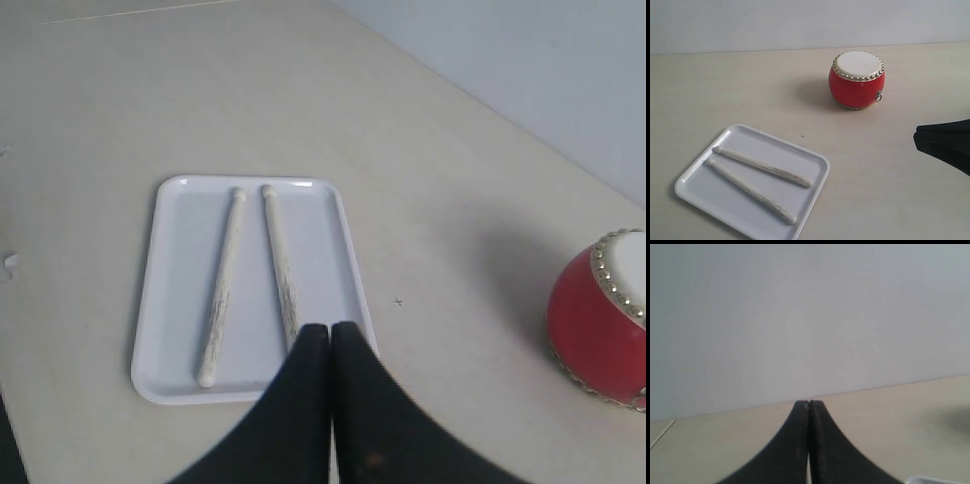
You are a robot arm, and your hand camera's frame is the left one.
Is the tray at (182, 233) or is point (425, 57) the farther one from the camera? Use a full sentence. As for the tray at (182, 233) and point (425, 57), the farther away is point (425, 57).
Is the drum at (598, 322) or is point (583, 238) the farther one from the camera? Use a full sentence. As for the drum at (598, 322) and point (583, 238), the farther away is point (583, 238).
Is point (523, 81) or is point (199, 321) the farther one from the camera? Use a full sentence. As for point (523, 81) and point (199, 321), the farther away is point (523, 81).
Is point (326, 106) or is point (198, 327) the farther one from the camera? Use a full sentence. As for point (326, 106) and point (198, 327), the farther away is point (326, 106).
